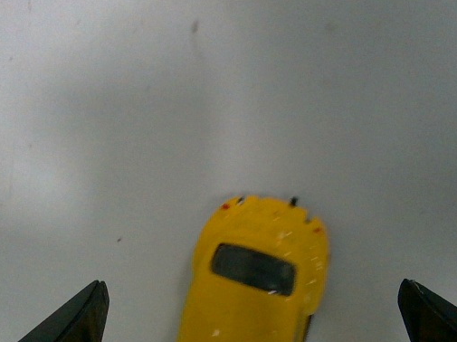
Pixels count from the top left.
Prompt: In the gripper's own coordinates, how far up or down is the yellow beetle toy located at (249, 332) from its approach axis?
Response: 0.5 inches down

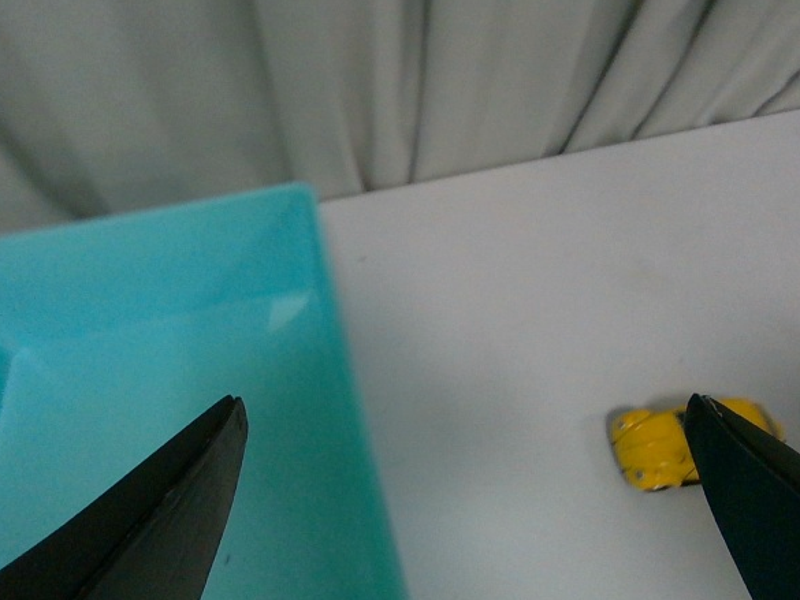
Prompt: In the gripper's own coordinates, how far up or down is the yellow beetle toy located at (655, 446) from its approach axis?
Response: 7.0 inches down

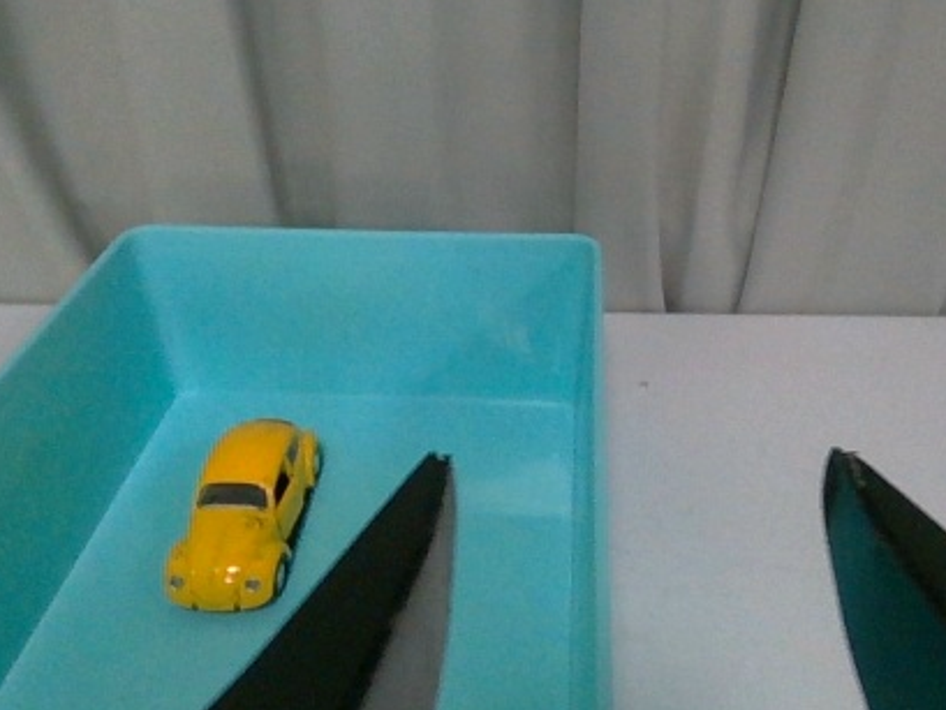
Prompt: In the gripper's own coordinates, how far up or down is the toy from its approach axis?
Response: 8.6 inches down

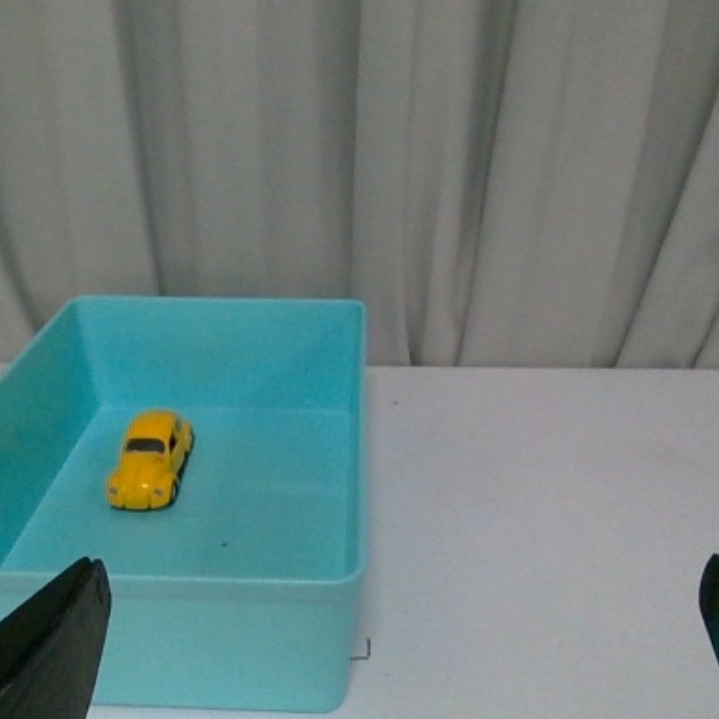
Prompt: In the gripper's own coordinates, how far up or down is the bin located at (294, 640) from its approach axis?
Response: 7.4 inches down

